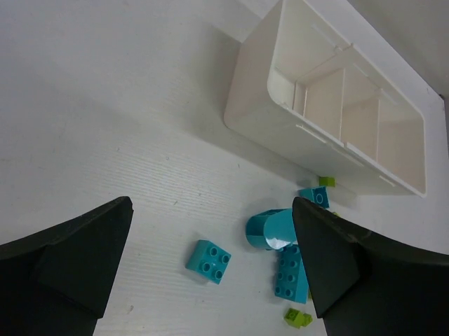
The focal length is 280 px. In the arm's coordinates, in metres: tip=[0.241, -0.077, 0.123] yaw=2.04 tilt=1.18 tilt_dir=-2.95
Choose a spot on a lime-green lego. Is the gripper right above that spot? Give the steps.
Lime-green lego: at (298, 320)
Going straight down, the gripper lands at: (144, 213)
Gap right in the picture ~ 0.183 m
Gap up in the picture ~ -0.121 m
Picture right, in the arm's axes = (cos(yaw), sin(yaw)) = (cos(2.04), sin(2.04)) = (-0.452, 0.892)
Picture up, in the arm's axes = (-sin(yaw), cos(yaw)) = (-0.892, -0.452)
Move = gap right * picture right + gap up * picture up = 0.183 * (-0.452, 0.892) + (-0.121) * (-0.892, -0.452) = (0.025, 0.218) m
New position = tip + move = (0.241, -0.077) + (0.025, 0.218) = (0.266, 0.141) m
Length of the move = sqrt(0.025**2 + 0.218**2) = 0.219 m
Lined up (within 0.02 m)? 0.219 >= 0.02, so no
